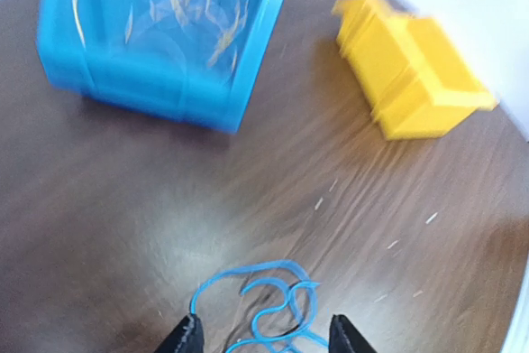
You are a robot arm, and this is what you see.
### Which way should the gripper drift, left or right, to bump into the blue bin at (140, 81)?
left

### If the blue bin at (140, 81) had to be moved to sit on the centre marker, should it go left or right?
right

